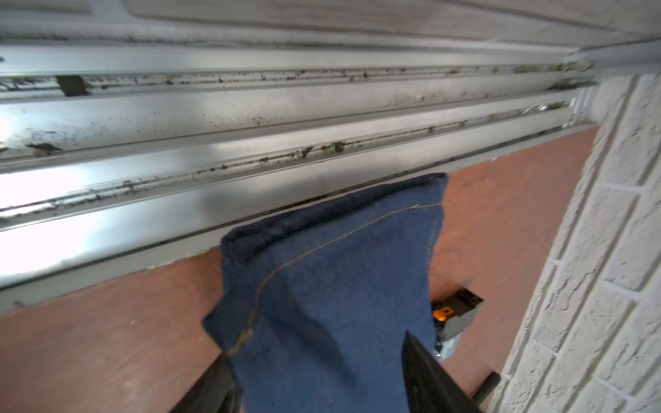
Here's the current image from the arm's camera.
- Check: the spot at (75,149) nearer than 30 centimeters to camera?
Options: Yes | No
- Yes
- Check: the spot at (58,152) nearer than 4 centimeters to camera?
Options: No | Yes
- No
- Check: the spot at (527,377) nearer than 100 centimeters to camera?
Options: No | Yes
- Yes
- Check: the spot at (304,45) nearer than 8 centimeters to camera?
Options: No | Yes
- No
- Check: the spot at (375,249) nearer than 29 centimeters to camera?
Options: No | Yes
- Yes
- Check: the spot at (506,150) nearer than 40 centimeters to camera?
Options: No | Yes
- Yes
